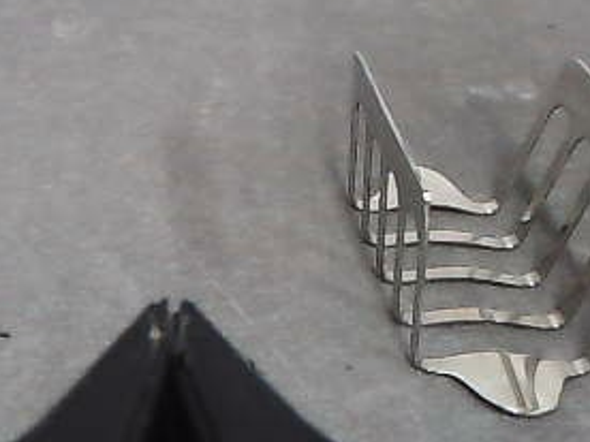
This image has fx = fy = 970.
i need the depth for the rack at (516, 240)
I'd estimate 351 millimetres.
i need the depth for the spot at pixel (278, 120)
I'd estimate 389 millimetres.
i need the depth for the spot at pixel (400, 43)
I'd estimate 461 millimetres.
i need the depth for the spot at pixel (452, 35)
I'd estimate 478 millimetres.
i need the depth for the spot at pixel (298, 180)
I'd estimate 358 millimetres.
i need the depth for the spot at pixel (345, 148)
I'd estimate 381 millimetres.
